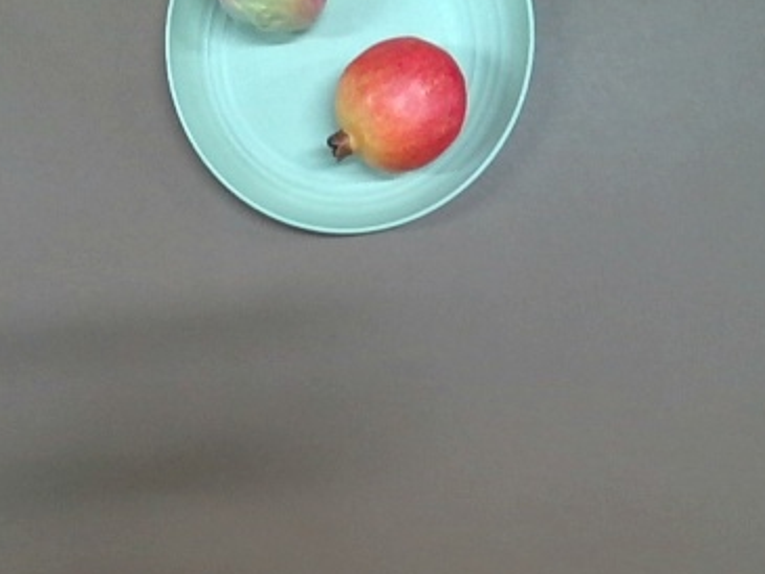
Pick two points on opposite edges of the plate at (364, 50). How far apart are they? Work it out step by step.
True span: about 22.6 cm
Edges: (166, 50), (533, 50)
Apparent span = 533 - 166 = 367 px
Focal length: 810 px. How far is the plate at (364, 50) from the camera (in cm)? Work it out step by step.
Distance from the camera = focal length * true span / apparent span = 810 * 22.6 / 367 = 49.9 cm
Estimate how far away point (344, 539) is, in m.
0.586
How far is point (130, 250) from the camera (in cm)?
55.1
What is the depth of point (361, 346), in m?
0.554
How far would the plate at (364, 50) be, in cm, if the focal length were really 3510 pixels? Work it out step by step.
Distance from the camera = focal length * true span / apparent span = 3510 * 22.6 / 367 = 216.1 cm
